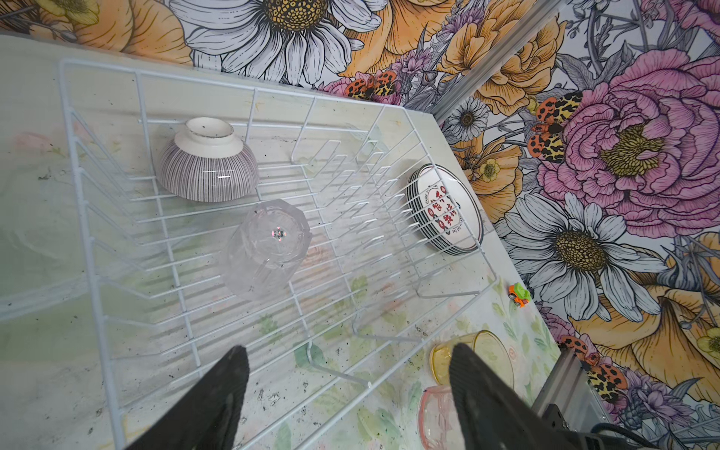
If the goal is alignment with the mouth-down striped bowl near (206, 169), is the correct sideways move for the gripper right or left? Format: JSON -> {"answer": "left"}
Does the dish rack near (171, 319) have to move left or right to be centred horizontally in the picture? Format: JSON -> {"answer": "right"}
To land on the mouth-down striped bowl near (206, 169), should the dish rack near (171, 319) move up or down on screen? Format: JSON -> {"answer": "up"}
